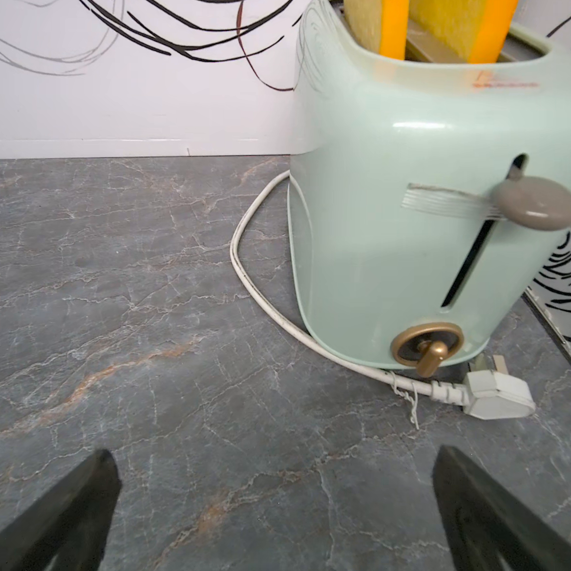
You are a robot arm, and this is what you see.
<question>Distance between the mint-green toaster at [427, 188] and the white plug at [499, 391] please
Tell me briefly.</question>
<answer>That's roughly 132 millimeters.</answer>
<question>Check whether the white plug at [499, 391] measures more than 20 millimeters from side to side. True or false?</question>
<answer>true</answer>
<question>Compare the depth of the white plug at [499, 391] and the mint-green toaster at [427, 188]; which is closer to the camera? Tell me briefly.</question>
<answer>The mint-green toaster is the nearer one.</answer>
